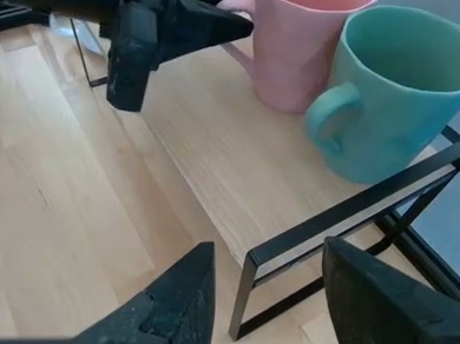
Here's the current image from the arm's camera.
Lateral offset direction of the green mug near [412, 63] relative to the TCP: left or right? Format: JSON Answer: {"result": "right"}
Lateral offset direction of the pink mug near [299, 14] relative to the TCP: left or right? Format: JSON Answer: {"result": "right"}
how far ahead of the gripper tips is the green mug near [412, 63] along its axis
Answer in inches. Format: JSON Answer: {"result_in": 7.1}
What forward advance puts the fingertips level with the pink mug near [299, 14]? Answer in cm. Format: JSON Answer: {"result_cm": 17.6}
